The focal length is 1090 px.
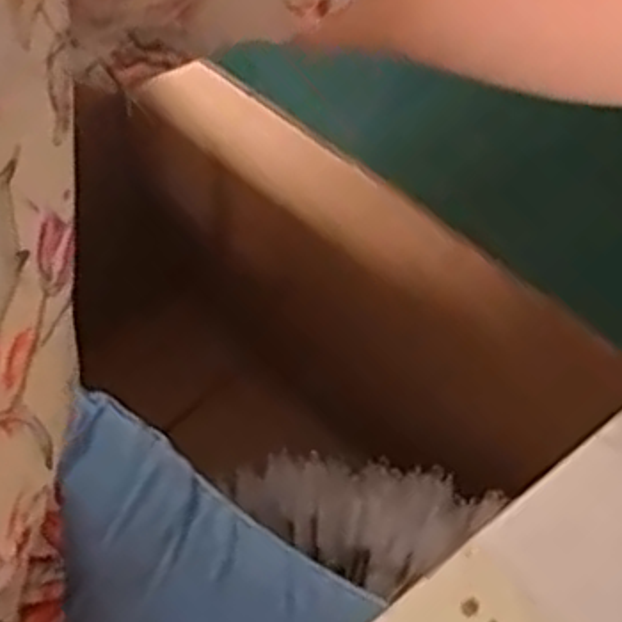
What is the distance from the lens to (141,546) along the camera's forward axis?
447 millimetres

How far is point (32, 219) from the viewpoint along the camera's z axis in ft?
0.898

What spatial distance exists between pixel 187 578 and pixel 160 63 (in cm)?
20.8

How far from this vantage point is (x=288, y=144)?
33.41 inches

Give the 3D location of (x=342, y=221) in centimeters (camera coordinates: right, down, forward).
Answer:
(2.4, -7.0, 86.5)

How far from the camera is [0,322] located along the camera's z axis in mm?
269

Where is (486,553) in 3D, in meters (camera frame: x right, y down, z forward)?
(0.064, 0.089, 0.399)

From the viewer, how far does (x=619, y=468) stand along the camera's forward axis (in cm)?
41.7

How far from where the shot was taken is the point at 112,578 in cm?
43.8

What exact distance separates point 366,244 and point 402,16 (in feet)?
1.577

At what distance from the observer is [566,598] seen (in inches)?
15.39

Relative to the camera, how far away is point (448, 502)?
92.5 centimetres

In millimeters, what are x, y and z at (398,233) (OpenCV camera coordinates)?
(65, -57, 827)

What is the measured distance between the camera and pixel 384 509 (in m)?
0.925
